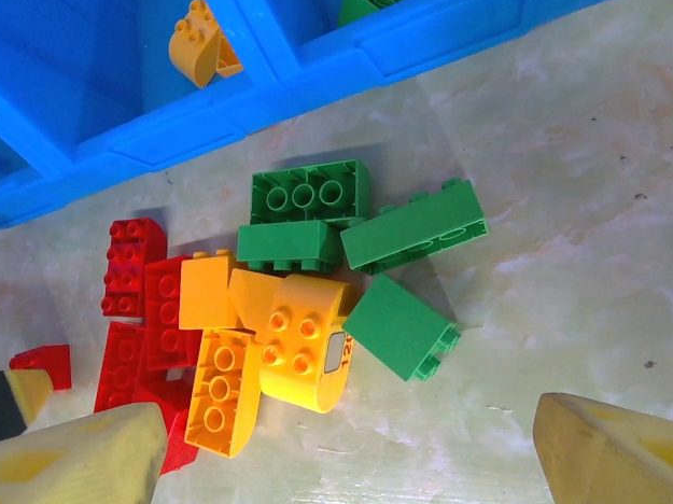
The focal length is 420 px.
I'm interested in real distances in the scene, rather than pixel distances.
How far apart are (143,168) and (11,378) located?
0.472 ft

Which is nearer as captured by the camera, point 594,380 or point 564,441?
point 564,441

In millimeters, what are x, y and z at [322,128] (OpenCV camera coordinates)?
(-8, -73, 250)

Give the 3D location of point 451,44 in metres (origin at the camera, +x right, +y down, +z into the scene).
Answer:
(0.057, -0.103, 0.206)

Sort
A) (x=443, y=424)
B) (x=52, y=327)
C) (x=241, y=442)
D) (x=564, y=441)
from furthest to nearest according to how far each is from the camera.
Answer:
(x=52, y=327) > (x=241, y=442) > (x=443, y=424) > (x=564, y=441)

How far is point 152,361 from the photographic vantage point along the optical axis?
24.3cm

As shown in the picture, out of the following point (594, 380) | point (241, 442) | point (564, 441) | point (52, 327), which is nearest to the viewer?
point (564, 441)

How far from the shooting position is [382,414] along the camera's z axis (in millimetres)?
210

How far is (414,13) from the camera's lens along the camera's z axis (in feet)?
0.592

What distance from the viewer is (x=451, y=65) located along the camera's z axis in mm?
225

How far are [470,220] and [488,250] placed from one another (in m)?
0.033

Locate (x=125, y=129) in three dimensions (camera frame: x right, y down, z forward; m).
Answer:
(-0.119, -0.069, 0.237)

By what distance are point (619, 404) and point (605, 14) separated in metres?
0.180

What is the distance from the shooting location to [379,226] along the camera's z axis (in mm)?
192

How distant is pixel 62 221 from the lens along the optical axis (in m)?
0.331

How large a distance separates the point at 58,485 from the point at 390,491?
176mm

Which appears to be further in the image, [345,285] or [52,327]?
[52,327]

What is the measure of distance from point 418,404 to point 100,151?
227 mm

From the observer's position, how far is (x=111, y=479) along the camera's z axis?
0.075m

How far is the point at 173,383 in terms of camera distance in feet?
0.824

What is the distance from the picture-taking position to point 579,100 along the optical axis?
0.645 feet

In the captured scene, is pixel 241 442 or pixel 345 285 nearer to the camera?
pixel 345 285

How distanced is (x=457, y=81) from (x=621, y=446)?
7.86 inches
